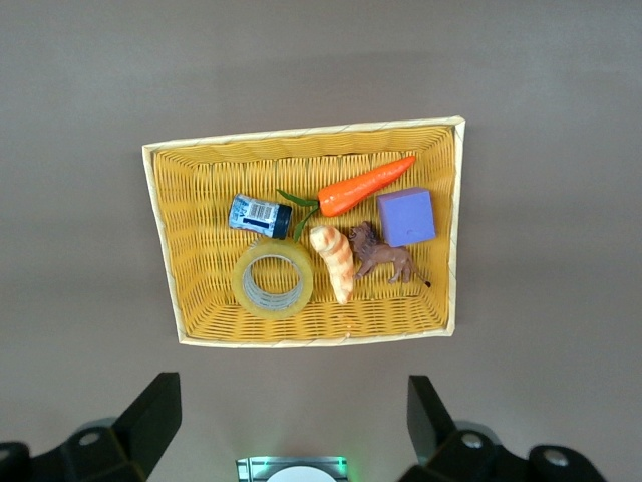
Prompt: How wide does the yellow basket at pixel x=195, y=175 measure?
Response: 14.9 inches

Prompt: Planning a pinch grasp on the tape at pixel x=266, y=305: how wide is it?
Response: 4.3 inches

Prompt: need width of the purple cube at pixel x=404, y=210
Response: 2.5 inches

